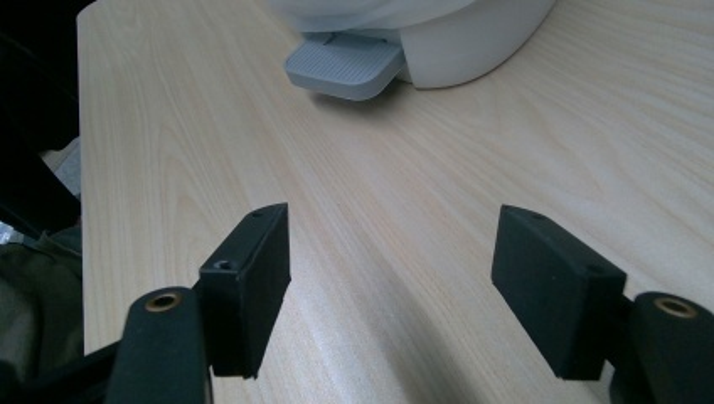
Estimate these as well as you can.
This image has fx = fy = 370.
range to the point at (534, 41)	0.209 metres
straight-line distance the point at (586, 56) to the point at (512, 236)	0.156 metres
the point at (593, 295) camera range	0.066 metres
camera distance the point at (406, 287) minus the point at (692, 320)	0.092 metres
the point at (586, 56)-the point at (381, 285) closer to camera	the point at (381, 285)
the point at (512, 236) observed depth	0.091 metres
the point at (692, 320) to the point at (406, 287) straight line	0.099 metres
